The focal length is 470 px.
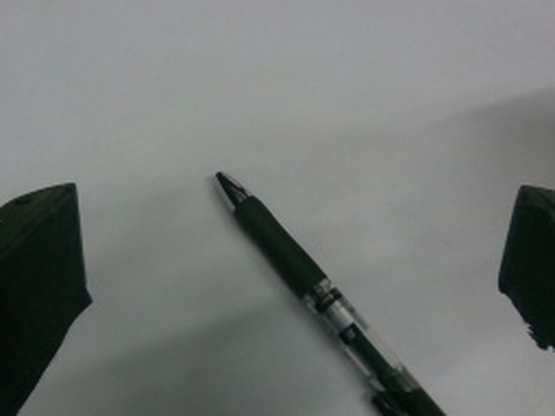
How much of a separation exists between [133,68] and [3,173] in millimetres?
68

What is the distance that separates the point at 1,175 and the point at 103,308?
67 millimetres

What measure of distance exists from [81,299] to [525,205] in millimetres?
87

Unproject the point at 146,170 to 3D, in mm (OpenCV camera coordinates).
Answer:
(-50, -14, 177)

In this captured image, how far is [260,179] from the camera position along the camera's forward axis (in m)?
0.18

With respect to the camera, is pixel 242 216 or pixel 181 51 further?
pixel 181 51

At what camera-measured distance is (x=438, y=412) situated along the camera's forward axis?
150mm

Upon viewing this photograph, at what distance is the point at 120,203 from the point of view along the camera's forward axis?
17.0 cm

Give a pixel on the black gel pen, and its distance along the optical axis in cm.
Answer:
(318, 292), 15.9 cm

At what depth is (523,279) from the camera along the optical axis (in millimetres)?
91

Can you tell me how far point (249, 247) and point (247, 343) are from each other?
0.03m

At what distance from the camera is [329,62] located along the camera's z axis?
0.21m

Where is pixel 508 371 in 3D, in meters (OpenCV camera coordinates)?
(0.075, 0.053, 0.161)

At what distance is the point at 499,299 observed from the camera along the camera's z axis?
171 millimetres

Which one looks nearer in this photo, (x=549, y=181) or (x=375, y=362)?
(x=375, y=362)

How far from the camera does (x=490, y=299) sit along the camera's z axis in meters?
0.17

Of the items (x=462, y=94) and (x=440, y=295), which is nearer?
(x=440, y=295)

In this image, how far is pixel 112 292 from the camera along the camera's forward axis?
0.514 ft
